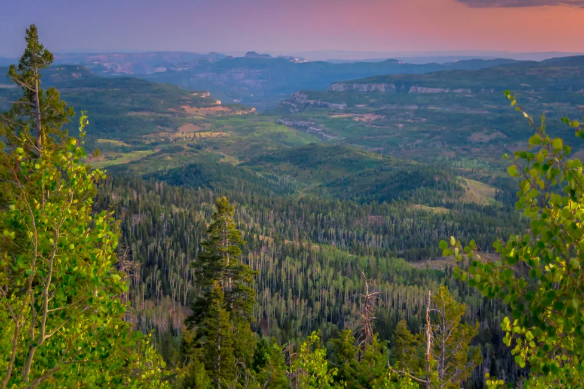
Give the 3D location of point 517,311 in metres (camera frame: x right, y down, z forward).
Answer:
(4.01, 2.07, 8.45)

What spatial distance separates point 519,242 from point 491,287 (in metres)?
1.00

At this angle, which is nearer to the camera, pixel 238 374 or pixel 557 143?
pixel 557 143

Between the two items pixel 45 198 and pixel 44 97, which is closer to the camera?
pixel 45 198

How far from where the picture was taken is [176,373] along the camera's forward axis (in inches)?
2094

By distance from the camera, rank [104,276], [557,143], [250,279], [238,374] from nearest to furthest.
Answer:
[557,143], [104,276], [238,374], [250,279]

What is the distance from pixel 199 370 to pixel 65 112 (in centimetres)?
2363

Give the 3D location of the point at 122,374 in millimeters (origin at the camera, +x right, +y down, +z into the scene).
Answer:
(-5166, 5521, 15010)

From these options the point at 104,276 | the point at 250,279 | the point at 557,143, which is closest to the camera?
the point at 557,143

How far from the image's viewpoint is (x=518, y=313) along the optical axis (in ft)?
27.7

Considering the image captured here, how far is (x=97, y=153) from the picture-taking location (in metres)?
18.6

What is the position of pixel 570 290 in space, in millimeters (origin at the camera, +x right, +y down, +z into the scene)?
(4562, 1566, 7770)

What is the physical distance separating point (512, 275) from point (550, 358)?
2.67m

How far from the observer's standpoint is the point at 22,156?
1361cm

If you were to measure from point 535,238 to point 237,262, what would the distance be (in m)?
40.9

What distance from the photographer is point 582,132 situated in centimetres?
879

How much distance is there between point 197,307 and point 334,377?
15078mm

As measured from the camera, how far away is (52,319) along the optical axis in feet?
49.3

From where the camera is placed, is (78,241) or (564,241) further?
(78,241)

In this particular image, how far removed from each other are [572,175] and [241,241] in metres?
43.8

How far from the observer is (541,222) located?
27.6 ft

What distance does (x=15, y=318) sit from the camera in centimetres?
1191

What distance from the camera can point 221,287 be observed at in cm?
4912
